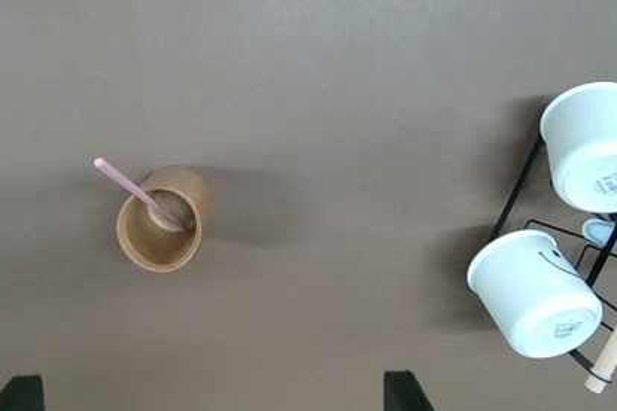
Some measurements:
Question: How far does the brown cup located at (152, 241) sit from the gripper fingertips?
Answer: The gap is 44 cm.

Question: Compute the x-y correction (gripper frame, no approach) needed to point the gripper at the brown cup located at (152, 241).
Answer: You'd move 9 cm to the left and 6 cm down.

